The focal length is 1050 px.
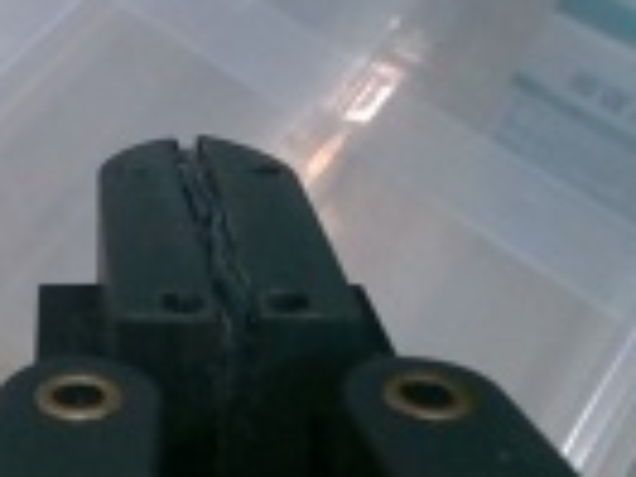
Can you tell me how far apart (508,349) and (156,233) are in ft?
0.892

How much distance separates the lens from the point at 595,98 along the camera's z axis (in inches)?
15.38

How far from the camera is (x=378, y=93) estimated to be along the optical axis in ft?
1.255

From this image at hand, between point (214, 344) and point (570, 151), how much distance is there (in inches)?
12.41

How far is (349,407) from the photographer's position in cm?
7.5

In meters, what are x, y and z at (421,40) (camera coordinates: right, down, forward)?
(0.036, -0.072, 0.394)

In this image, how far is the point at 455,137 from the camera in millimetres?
379

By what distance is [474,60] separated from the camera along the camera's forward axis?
0.392m

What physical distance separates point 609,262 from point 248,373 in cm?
30.2

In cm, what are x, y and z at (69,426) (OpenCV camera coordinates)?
(-1.7, 1.3, 6.9)

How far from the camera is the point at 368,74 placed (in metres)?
0.385

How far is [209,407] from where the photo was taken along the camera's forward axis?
0.083 metres

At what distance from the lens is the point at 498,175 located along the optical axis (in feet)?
1.234

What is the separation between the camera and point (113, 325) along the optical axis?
3.19 inches

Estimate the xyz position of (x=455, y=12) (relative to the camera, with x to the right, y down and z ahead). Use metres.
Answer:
(0.048, -0.083, 0.400)
